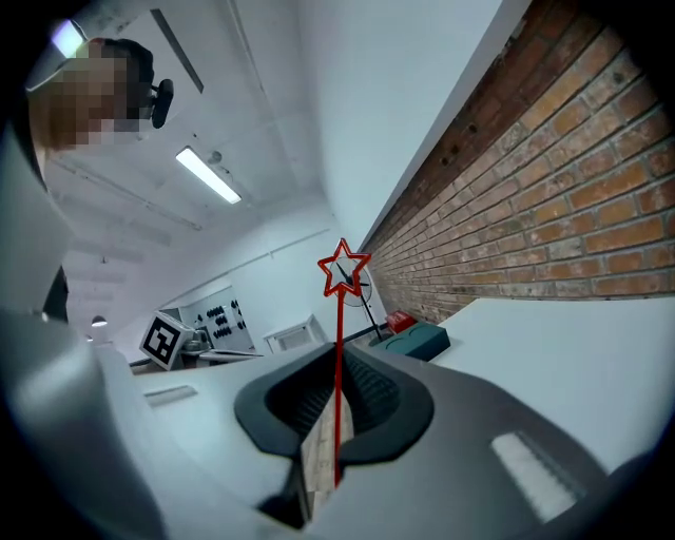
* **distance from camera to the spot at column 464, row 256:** 647 mm.
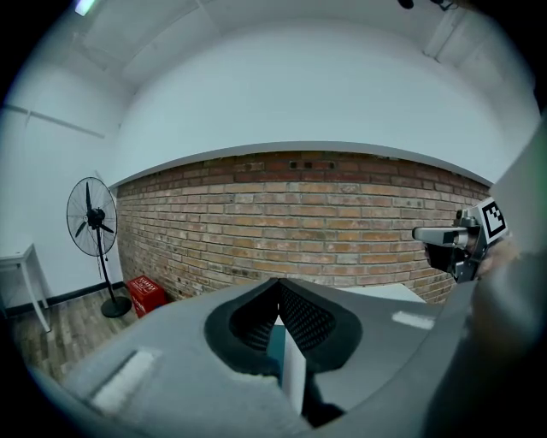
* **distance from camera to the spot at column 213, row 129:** 564 mm.
